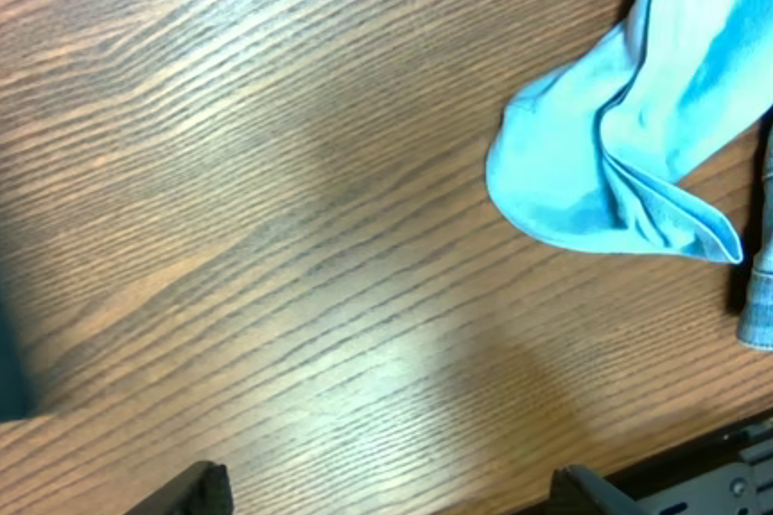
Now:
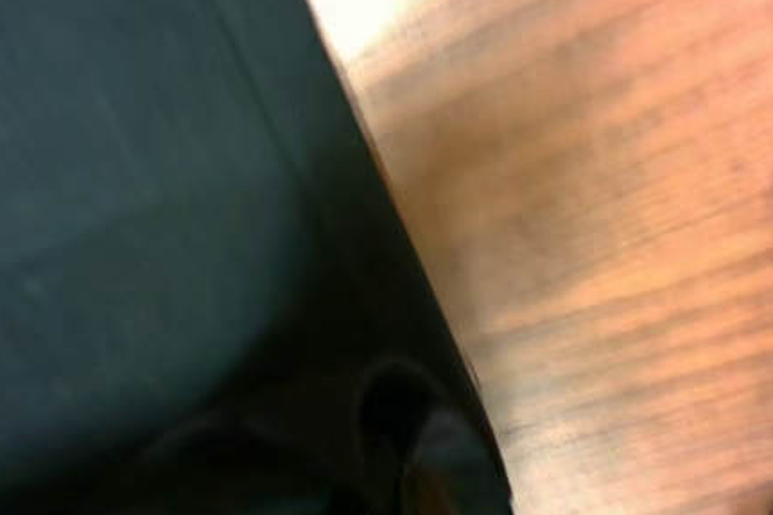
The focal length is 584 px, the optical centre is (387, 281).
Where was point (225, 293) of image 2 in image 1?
out of view
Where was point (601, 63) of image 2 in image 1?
out of view
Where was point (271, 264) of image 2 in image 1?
out of view
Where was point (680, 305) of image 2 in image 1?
out of view
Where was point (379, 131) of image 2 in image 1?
out of view
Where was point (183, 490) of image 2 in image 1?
out of view
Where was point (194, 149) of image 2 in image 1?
out of view
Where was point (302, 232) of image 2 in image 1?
out of view
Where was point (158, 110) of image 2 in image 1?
out of view
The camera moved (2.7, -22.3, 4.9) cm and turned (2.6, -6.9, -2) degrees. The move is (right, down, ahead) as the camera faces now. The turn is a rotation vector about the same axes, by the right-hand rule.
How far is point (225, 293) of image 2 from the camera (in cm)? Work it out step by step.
Same point in image 1: out of view, so can't triangulate
Depth by eye ~ 14.6 cm
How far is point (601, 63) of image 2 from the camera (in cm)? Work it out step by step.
Same point in image 1: out of view, so can't triangulate
Depth by eye ~ 12.8 cm
